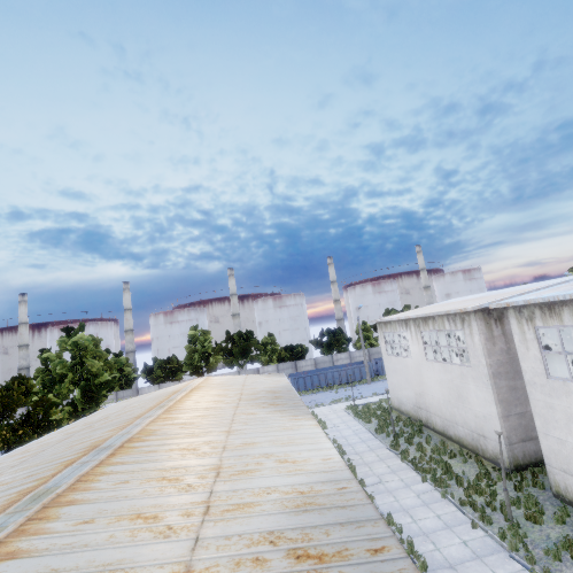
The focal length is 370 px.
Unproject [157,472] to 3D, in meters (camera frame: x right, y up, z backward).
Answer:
(-3.00, -4.41, -9.34)

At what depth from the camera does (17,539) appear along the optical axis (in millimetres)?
6623

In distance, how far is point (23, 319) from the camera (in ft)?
278

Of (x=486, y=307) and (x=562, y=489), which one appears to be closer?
(x=562, y=489)

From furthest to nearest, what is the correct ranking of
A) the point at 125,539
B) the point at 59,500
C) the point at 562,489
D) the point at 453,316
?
the point at 453,316
the point at 562,489
the point at 59,500
the point at 125,539

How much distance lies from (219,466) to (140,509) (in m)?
2.35

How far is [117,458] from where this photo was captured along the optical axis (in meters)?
10.6

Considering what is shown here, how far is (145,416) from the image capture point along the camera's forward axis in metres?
16.5

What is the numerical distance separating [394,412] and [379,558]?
96.3 ft

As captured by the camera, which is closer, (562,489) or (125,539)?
(125,539)

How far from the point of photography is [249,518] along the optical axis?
6.74 m

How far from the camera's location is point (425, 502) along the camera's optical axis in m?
16.7

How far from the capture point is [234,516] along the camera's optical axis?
687 centimetres

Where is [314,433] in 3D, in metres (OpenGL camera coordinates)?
(0.94, -4.67, -12.02)

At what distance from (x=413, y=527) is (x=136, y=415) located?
1282 centimetres

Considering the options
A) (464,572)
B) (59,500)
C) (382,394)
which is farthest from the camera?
(382,394)

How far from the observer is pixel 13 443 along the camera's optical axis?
2325 centimetres

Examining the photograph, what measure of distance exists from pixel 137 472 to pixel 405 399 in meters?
25.1

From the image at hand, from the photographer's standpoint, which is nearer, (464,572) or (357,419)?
(464,572)

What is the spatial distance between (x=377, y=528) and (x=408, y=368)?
79.0ft

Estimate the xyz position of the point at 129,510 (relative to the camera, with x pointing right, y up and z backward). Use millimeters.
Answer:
(-2875, -4150, -7392)

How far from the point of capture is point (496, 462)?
18.8 meters

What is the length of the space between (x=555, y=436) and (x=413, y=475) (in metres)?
7.58
